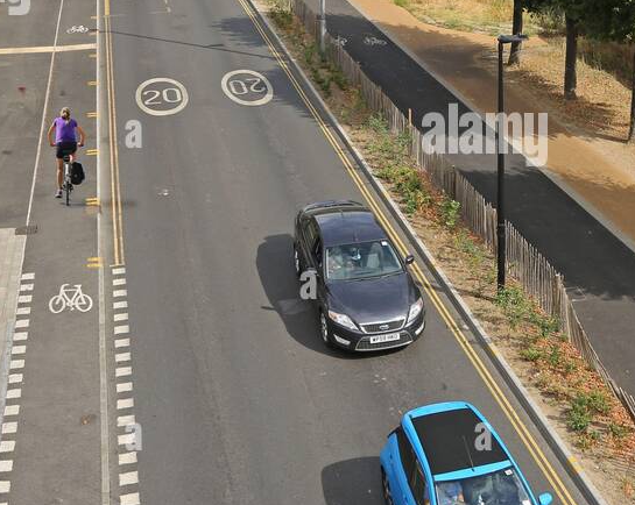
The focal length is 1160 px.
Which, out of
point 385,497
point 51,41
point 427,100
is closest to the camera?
point 385,497

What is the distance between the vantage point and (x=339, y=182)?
1189 inches

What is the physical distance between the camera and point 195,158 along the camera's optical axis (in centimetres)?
3233

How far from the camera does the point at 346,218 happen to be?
2361cm

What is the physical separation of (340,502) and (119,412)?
470 cm

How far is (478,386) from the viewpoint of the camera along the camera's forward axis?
2031 cm

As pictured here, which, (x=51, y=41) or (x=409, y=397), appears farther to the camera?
(x=51, y=41)

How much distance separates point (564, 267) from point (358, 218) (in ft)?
17.5

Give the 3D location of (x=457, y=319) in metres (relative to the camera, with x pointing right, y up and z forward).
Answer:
(2.77, -1.33, 22.85)

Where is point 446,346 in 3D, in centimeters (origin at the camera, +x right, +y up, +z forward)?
(244, -177, 2179)

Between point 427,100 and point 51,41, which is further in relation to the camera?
point 51,41

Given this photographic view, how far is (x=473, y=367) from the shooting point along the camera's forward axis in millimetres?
21002

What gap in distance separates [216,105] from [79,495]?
20.8 meters

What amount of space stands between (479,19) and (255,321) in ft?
103

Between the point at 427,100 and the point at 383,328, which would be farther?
the point at 427,100

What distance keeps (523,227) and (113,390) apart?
1161 centimetres

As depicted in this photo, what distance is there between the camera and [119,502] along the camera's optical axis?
57.9 ft

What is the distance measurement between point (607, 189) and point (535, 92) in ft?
32.2

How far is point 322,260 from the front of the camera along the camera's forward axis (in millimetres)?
22430

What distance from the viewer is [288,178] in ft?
101

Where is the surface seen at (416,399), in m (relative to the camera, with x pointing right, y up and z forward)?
(1.70, -2.51, 19.88)

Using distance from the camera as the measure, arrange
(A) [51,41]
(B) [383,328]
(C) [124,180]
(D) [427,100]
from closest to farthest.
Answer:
(B) [383,328], (C) [124,180], (D) [427,100], (A) [51,41]

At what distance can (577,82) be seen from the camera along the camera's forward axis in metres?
41.4
